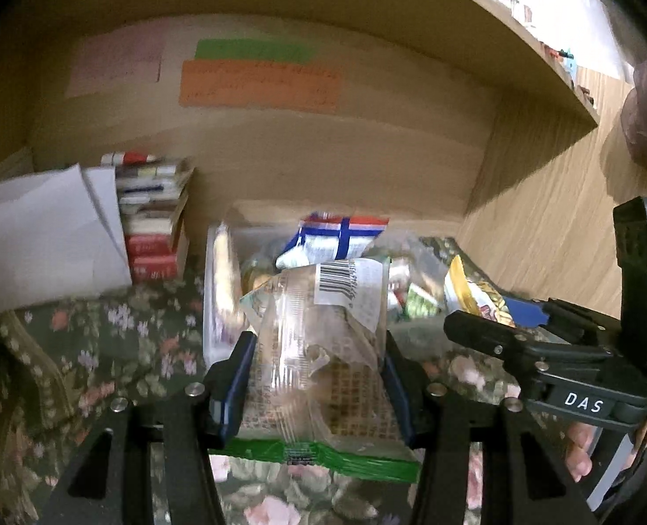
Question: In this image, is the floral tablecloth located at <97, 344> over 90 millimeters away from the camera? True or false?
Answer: True.

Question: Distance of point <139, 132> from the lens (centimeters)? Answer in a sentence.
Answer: The camera sees point <139, 132> at a depth of 25.7 centimeters.

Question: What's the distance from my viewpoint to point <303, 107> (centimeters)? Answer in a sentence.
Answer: In this image, the depth of point <303, 107> is roughly 31.3 centimeters.

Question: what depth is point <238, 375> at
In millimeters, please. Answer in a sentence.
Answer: Looking through the camera, point <238, 375> is about 81 millimeters away.

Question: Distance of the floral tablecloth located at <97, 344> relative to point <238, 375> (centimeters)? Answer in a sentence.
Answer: A straight line from point <238, 375> to the floral tablecloth located at <97, 344> would be 21.6 centimeters long.

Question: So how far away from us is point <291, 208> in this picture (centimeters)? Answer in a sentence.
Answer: Along the camera's viewing axis, point <291, 208> is 39.8 centimeters out.

